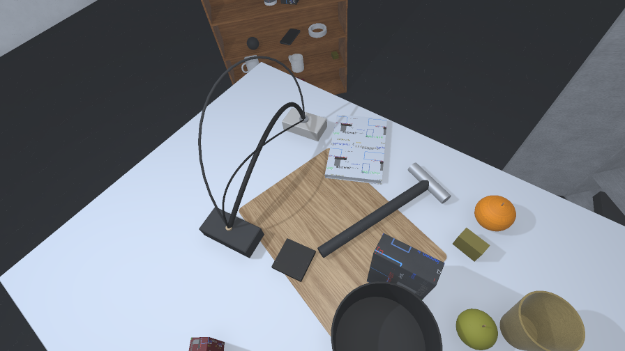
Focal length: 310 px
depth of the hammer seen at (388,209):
685 mm.
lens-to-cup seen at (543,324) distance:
542 mm.
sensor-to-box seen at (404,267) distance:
472 mm.
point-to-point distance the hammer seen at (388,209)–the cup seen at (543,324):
329 mm.
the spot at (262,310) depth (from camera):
616 mm.
